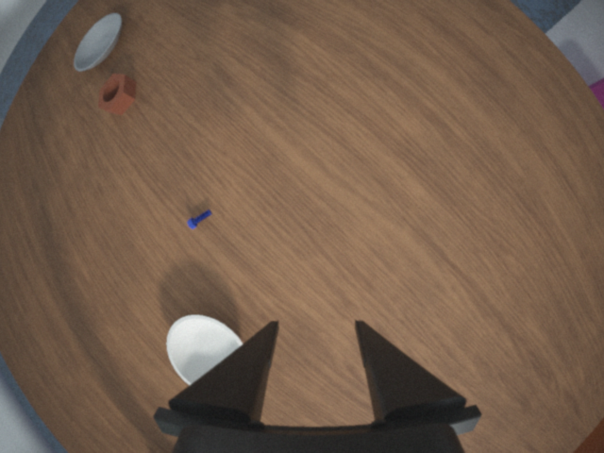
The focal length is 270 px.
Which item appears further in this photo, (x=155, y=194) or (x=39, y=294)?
(x=39, y=294)

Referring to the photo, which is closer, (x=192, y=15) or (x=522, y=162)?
(x=522, y=162)

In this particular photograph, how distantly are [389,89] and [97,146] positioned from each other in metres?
0.30

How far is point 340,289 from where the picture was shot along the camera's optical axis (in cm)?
20.0

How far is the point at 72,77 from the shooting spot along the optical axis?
0.24 m

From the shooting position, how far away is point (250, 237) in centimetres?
20.8

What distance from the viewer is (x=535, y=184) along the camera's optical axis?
176mm

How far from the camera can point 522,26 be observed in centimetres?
16.8

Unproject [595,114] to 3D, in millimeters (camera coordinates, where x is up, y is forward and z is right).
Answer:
(133, 158, 341)

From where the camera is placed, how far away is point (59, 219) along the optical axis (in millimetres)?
239

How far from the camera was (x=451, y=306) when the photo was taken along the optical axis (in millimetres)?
189

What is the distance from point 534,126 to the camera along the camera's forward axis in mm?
174

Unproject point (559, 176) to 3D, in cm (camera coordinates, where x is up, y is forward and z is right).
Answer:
(4.9, 17.2, 24.5)

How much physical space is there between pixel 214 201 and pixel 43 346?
1.313ft

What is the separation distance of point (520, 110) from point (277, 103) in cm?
22.3

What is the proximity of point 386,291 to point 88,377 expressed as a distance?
15.28 inches
